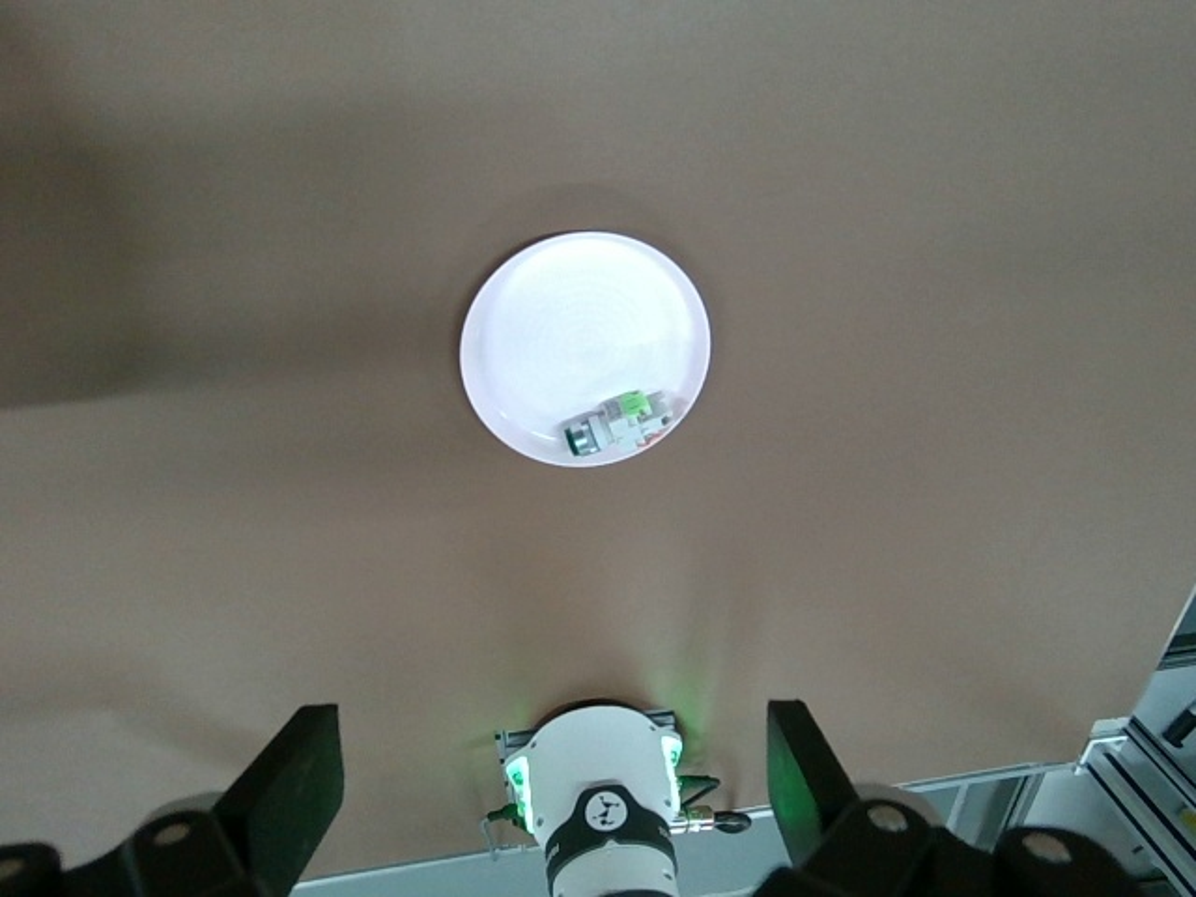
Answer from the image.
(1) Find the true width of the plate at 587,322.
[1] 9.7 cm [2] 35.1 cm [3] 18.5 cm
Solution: 3
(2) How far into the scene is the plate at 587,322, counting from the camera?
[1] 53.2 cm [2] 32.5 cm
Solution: 1
